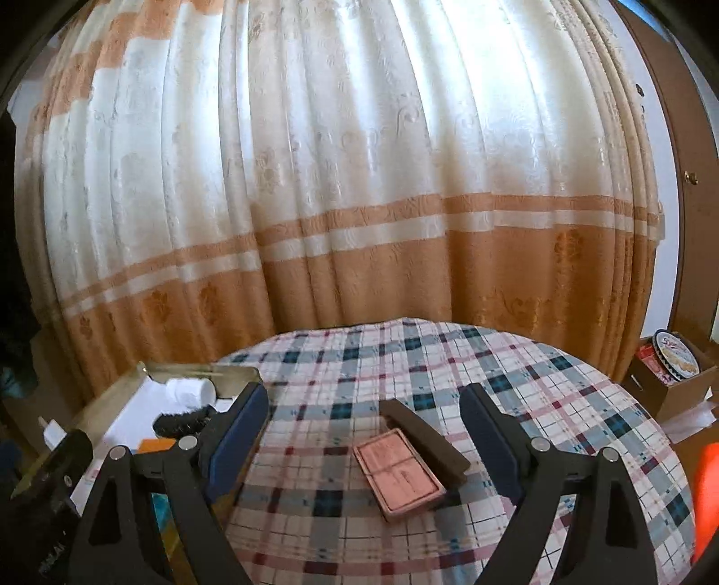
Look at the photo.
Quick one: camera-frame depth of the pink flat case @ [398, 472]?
Roughly 6.5 inches from the viewpoint.

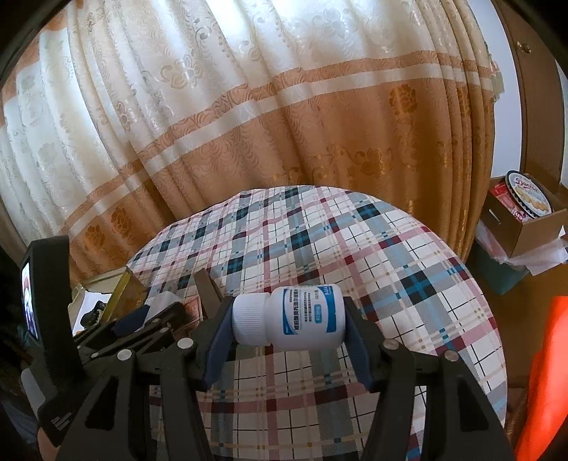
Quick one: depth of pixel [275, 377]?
Roughly 5.3 inches from the viewpoint.

